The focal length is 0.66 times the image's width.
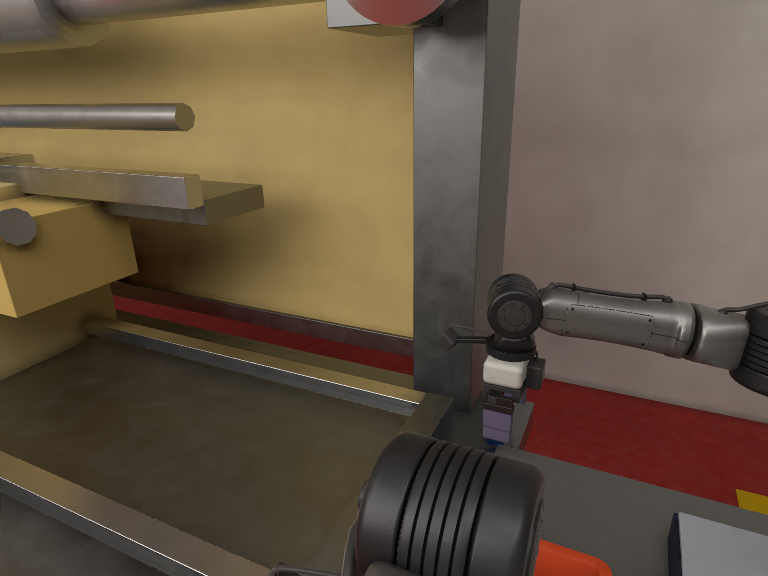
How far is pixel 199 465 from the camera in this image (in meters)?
0.90

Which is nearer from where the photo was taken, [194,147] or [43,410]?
[43,410]

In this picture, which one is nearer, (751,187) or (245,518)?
(245,518)

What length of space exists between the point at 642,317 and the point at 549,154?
6.024ft

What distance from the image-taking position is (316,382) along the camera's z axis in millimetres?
1046

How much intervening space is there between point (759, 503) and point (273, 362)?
188.3 cm

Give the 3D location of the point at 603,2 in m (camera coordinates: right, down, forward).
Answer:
(0.871, -1.133, 2.050)

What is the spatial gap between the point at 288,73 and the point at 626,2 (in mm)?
1583

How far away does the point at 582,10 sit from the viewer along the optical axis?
2089mm

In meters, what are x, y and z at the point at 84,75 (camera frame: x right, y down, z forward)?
(-0.822, -0.583, 1.418)

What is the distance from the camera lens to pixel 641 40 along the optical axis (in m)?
2.04

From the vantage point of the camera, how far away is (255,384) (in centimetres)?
113.7

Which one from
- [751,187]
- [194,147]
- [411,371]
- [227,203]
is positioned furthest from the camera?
[411,371]

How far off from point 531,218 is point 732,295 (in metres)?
0.90

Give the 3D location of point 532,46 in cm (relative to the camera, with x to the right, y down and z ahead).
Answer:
(63.5, -103.3, 221.1)

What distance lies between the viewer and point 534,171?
2.38m

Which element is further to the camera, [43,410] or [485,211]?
[43,410]

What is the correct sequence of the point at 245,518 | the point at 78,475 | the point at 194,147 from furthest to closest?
1. the point at 194,147
2. the point at 78,475
3. the point at 245,518

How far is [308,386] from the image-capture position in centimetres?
105.9

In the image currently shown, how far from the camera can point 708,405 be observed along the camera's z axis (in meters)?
2.40

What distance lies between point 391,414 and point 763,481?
1805 mm

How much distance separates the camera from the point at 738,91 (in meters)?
1.96

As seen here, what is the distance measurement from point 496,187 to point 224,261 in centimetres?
80.8
